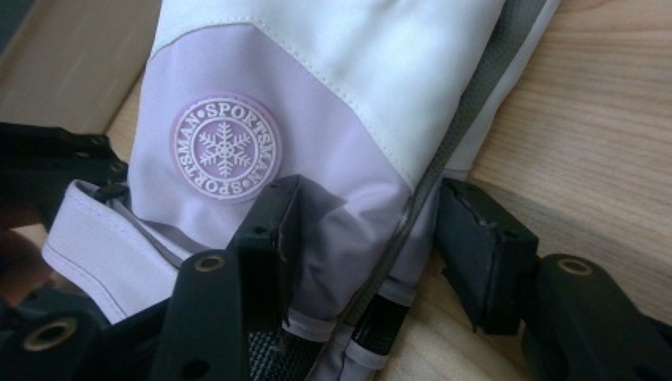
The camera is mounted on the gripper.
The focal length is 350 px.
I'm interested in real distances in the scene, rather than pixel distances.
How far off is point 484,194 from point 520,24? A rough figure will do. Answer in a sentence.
Going straight from point 520,24 to point 484,194 covers 5 cm.
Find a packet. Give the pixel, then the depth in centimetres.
No packet in view, so I can't say.
